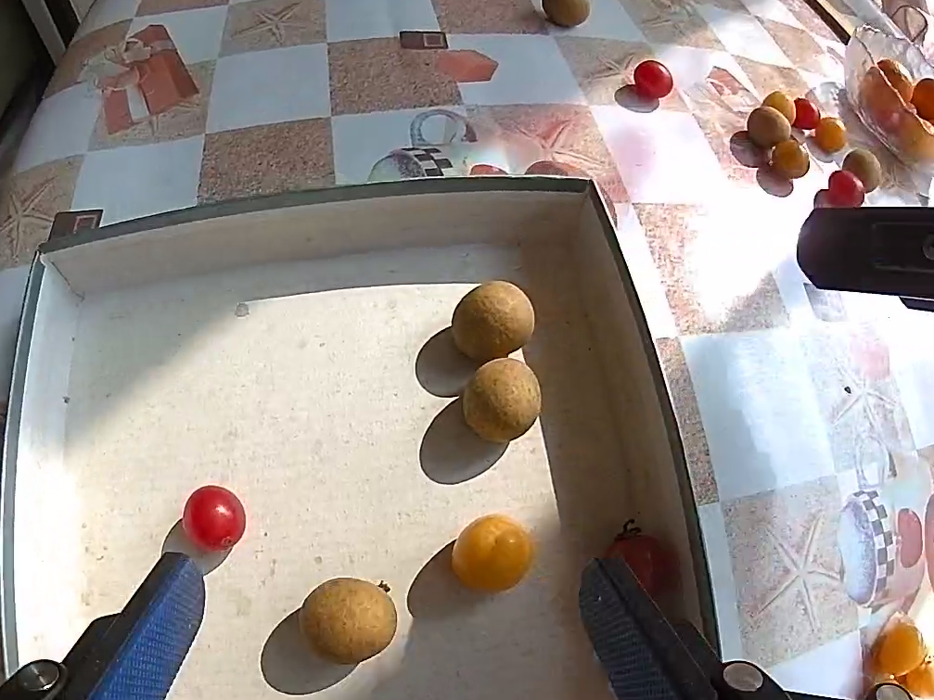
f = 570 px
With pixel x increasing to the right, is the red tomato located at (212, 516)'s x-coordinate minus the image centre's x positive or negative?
negative
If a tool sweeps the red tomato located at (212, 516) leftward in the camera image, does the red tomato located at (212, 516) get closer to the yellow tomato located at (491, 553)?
no
